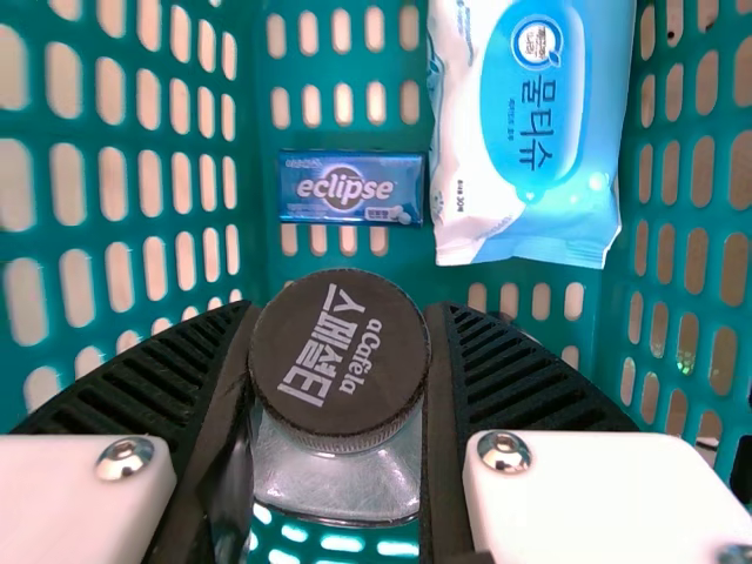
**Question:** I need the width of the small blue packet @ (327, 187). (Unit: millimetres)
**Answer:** 36 mm

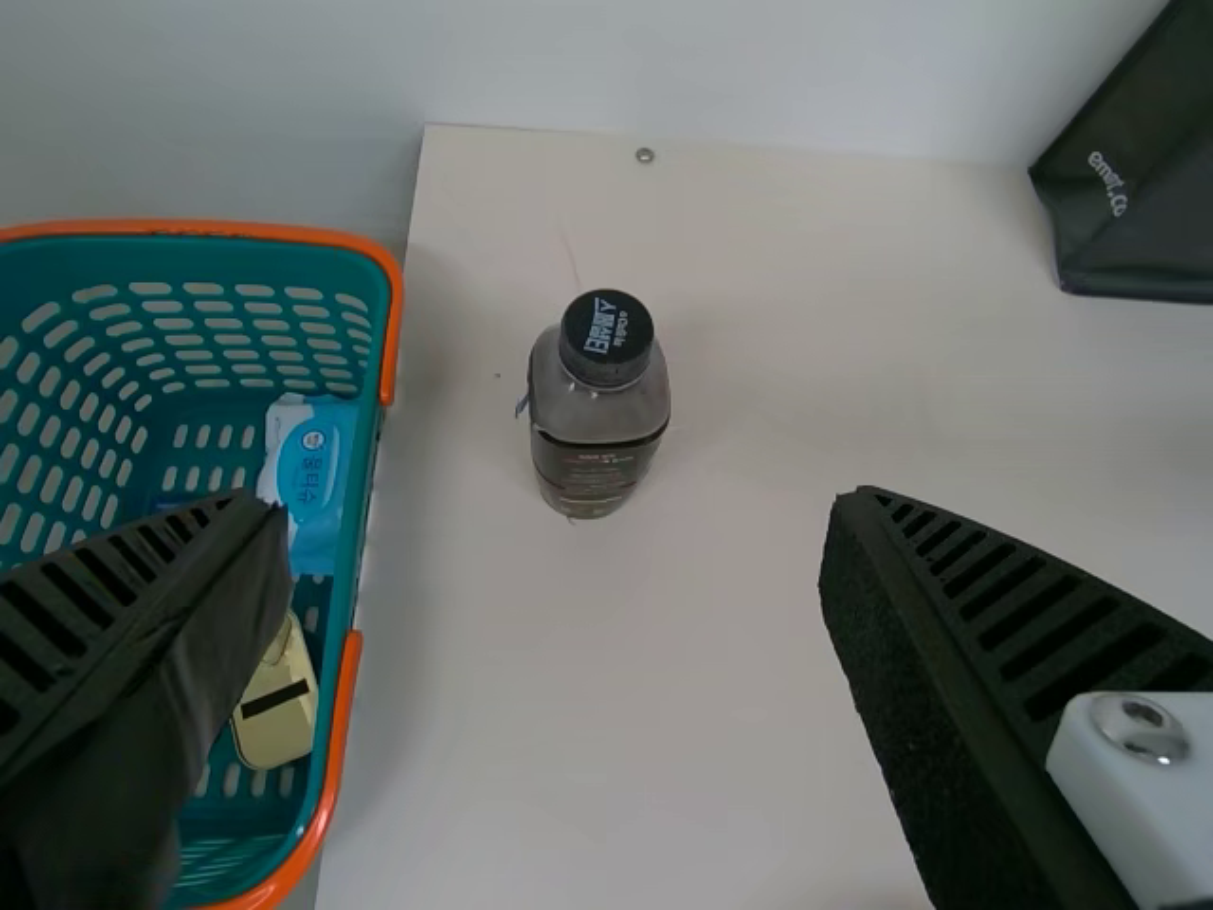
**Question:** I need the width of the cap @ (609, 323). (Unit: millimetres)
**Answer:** 39 mm

